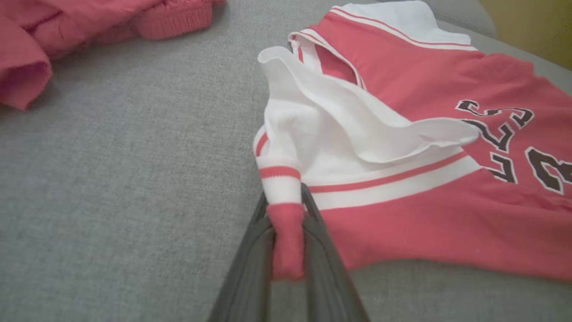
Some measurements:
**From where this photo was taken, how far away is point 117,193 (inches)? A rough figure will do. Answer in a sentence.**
The distance between the lens and point 117,193 is 4 inches.

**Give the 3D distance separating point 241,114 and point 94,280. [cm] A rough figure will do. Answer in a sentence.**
In the real scene, point 241,114 and point 94,280 are separated by 11 centimeters, point to point.

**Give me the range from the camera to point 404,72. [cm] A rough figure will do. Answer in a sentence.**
Measured from the camera, point 404,72 is 19 centimeters away.

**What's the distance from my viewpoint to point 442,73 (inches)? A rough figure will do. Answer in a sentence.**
In this image, the depth of point 442,73 is roughly 7 inches.

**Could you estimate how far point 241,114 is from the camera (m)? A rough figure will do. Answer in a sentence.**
The range from the camera to point 241,114 is 0.14 meters.

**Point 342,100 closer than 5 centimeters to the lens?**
no

